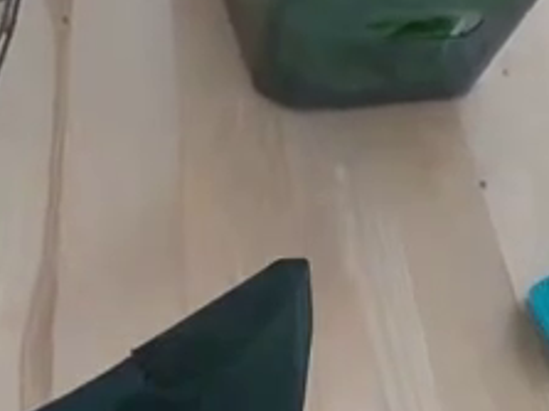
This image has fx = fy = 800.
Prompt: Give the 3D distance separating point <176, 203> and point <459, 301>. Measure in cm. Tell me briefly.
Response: ~12.5 cm

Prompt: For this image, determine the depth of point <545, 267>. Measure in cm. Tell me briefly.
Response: That's 35.6 cm.

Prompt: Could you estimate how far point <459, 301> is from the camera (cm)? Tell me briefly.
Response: Depth: 33.8 cm.

